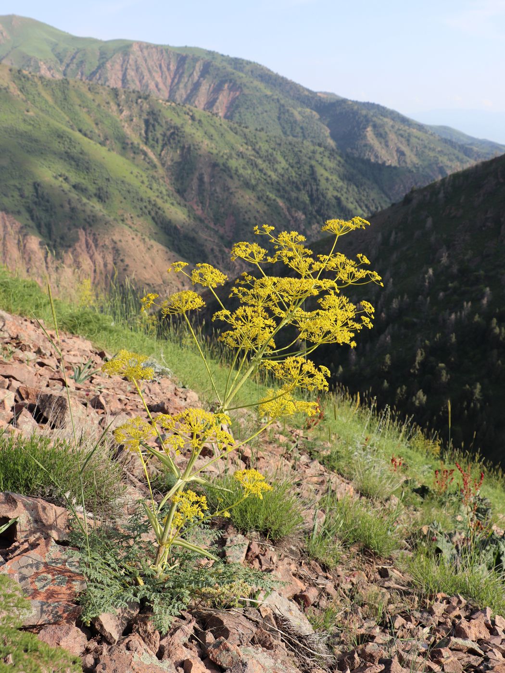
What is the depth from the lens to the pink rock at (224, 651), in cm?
200.8
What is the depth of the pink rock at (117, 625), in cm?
195.0
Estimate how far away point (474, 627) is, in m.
2.66
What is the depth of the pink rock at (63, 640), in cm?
178.7
